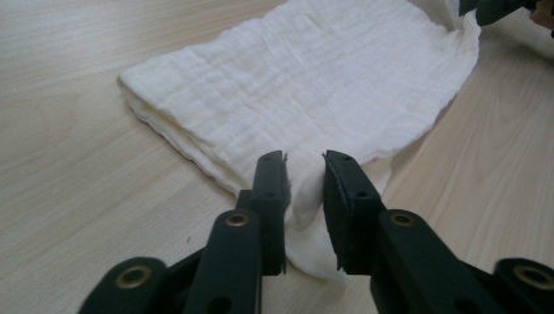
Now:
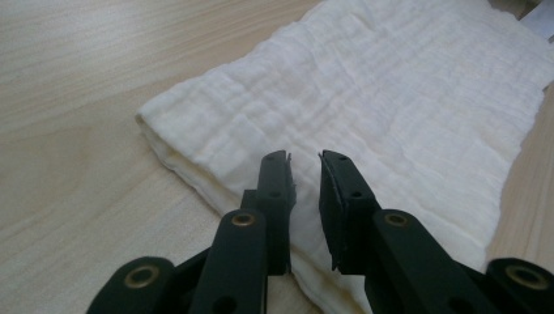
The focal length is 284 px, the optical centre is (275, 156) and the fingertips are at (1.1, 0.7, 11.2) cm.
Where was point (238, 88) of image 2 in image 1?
[201, 60]
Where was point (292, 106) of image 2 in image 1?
[244, 77]
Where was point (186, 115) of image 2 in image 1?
[155, 77]
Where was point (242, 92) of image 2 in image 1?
[204, 63]
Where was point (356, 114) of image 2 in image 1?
[298, 87]
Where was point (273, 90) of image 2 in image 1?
[229, 64]
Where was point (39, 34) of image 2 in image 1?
[36, 23]
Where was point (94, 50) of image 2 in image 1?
[84, 37]
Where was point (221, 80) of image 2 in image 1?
[187, 54]
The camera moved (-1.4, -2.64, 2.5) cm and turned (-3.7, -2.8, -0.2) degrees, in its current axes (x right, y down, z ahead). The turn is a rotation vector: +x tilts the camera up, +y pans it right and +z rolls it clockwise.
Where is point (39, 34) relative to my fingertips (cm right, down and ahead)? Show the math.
Same point in image 1: (36, 23)
Lens distortion: small
With the camera's turn undone = (36, 23) rotated by (3.7, 2.8, 0.2) degrees = (52, 5)
Shift in y = 5 - 34 = -29 px
Pixels from centre = 5 - 156 = -151 px
Depth = (focal length * move down - pixels from centre * move ahead) / shift = (284 * (-2.64) - (-151) * 2.5) / (-29) = (-749.76 - (-377.5)) / (-29) = -372.26 / (-29) = 12.8 cm
Right of the camera ~ -10.8 cm
Down from the camera ~ -5.5 cm
Offset = (right, down, depth) - fingertips = (-10.8, -5.5, 12.8) - (1.1, 0.7, 11.2) = (-11.9, -6.2, 1.6) cm
Is that point where the fingertips would close? no
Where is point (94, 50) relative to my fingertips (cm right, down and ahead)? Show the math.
Same point in image 1: (84, 37)
Lens distortion: small
With the camera's turn undone = (84, 37) rotated by (3.7, 2.8, 0.2) degrees = (99, 18)
Shift in y = 18 - 50 = -32 px
Pixels from centre = 18 - 156 = -138 px
Depth = (focal length * move down - pixels from centre * move ahead) / shift = (284 * (-2.64) - (-138) * 2.5) / (-32) = (-749.76 - (-345)) / (-32) = -404.76 / (-32) = 12.6 cm
Right of the camera = (x - centre x) * depth / focal length = (94 - 275) * 12.6 / 284 = -8.0 cm
Down from the camera = (y - centre y) * depth / focal length = (50 - 156) * 12.6 / 284 = -4.7 cm
Offset = (right, down, depth) - fingertips = (-8.0, -4.7, 12.6) - (1.1, 0.7, 11.2) = (-9.1, -5.4, 1.4) cm
Is that point where the fingertips would close? no
